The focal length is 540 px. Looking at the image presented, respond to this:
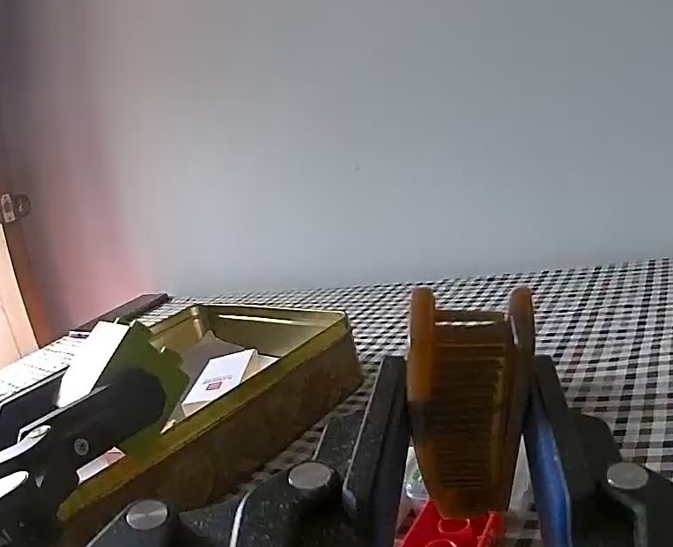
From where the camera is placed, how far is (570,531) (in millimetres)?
67

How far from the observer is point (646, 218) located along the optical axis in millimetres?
471

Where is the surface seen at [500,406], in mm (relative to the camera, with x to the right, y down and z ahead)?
(33, 28, 105)

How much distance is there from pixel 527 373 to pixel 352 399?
0.27 metres

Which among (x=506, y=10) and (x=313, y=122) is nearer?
(x=506, y=10)

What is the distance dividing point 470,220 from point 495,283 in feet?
0.26

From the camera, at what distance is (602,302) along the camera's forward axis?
41.1cm

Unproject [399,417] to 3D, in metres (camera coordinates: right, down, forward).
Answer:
(0.011, 0.027, 0.100)

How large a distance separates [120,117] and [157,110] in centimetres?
10.1

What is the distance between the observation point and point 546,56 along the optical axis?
1.560 feet

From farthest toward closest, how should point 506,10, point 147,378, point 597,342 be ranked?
point 506,10 > point 597,342 > point 147,378

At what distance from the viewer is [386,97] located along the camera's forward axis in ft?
1.90

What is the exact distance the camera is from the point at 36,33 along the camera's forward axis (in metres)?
0.92

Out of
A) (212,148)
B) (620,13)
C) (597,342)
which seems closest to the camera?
(597,342)

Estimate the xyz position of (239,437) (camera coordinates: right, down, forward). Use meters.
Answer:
(-0.058, 0.093, 0.298)

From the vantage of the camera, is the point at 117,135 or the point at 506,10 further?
the point at 117,135

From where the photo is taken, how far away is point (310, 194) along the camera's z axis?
0.67 metres

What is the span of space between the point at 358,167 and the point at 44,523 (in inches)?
21.86

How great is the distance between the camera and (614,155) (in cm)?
47.0

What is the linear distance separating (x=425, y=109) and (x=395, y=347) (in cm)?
27.1

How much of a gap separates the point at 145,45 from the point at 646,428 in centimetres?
81.7

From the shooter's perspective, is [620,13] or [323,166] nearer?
[620,13]

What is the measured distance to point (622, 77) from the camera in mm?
443
